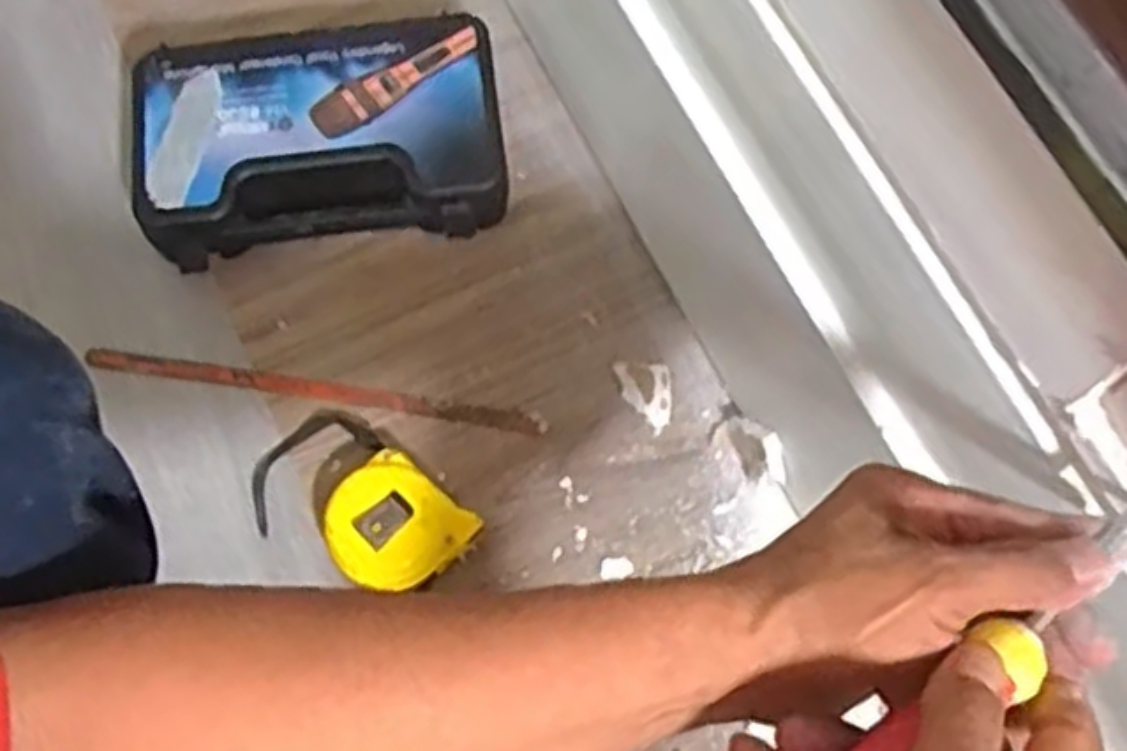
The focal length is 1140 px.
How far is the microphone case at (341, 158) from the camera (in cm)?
78.8
